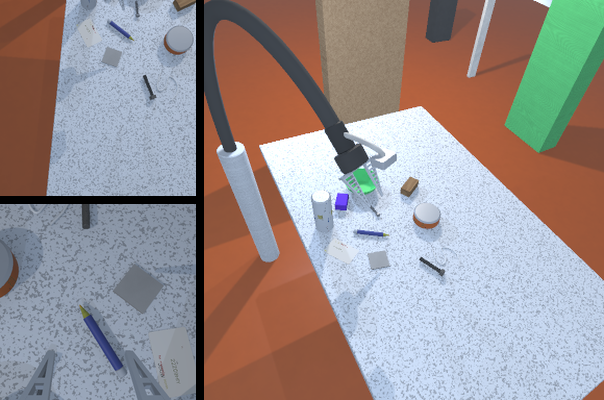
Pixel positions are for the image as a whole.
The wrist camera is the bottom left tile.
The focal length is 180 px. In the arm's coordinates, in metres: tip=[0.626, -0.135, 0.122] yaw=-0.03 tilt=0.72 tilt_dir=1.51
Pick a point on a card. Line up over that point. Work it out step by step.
Card: pixel (174, 362)
Where the gripper would land if it went straight down: (80, 346)
Gap right in the image ≈ 0.127 m
Gap up in the image ≈ -0.020 m
Image right, in the arm's axes = (cos(yaw), sin(yaw)) = (cos(-0.03), sin(-0.03)) = (1.000, -0.030)
Image up, in the arm's axes = (-sin(yaw), cos(yaw)) = (0.030, 1.000)
Move = gap right × image right + gap up × image up = 0.127 × (1.000, -0.030) + (-0.020) × (0.030, 1.000) = (0.126, -0.024) m
New position = tip + move = (0.626, -0.135) + (0.126, -0.024) = (0.752, -0.159) m
Distance to move = √(0.126² + (-0.024)²) = 0.128 m
Lined up already (within 0.02 m)? 0.128 ≥ 0.02, so no
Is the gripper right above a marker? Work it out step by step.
Marker: pixel (103, 343)
Where the gripper would land if it went straight down: (80, 346)
Gap right in the image ≈ 0.030 m
Gap up in the image ≈ 0.004 m
Image right, in the arm's axes = (cos(yaw), sin(yaw)) = (cos(-0.03), sin(-0.03)) = (1.000, -0.030)
Image up, in the arm's axes = (-sin(yaw), cos(yaw)) = (0.030, 1.000)
Move = gap right × image right + gap up × image up = 0.030 × (1.000, -0.030) + 0.004 × (0.030, 1.000) = (0.030, 0.003) m
New position = tip + move = (0.626, -0.135) + (0.030, 0.003) = (0.656, -0.132) m
Distance to move = √(0.030² + 0.003²) = 0.030 m
Lined up (within 0.02 m)? 0.030 ≥ 0.02, so no
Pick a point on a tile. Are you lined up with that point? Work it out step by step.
Tile: pixel (138, 289)
Where the gripper would land if it went straight down: (80, 346)
Gap right in the image ≈ 0.084 m
Gap up in the image ≈ 0.081 m
Image right, in the arm's axes = (cos(yaw), sin(yaw)) = (cos(-0.03), sin(-0.03)) = (1.000, -0.030)
Image up, in the arm's axes = (-sin(yaw), cos(yaw)) = (0.030, 1.000)
Move = gap right × image right + gap up × image up = 0.084 × (1.000, -0.030) + 0.081 × (0.030, 1.000) = (0.086, 0.078) m
New position = tip + move = (0.626, -0.135) + (0.086, 0.078) = (0.712, -0.057) m
Distance to move = √(0.086² + 0.078²) = 0.116 m
Lined up (within 0.02 m)? 0.116 ≥ 0.02, so no
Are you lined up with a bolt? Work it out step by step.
Bolt: pixel (85, 211)
Where the gripper would land if it went straight down: (80, 346)
Gap right in the image ≈ 0.007 m
Gap up in the image ≈ 0.194 m
Image right, in the arm's axes = (cos(yaw), sin(yaw)) = (cos(-0.03), sin(-0.03)) = (1.000, -0.030)
Image up, in the arm's axes = (-sin(yaw), cos(yaw)) = (0.030, 1.000)
Move = gap right × image right + gap up × image up = 0.007 × (1.000, -0.030) + 0.194 × (0.030, 1.000) = (0.013, 0.194) m
New position = tip + move = (0.626, -0.135) + (0.013, 0.194) = (0.639, 0.059) m
Distance to move = √(0.013² + 0.194²) = 0.194 m
Lined up (within 0.02 m)? 0.194 ≥ 0.02, so no
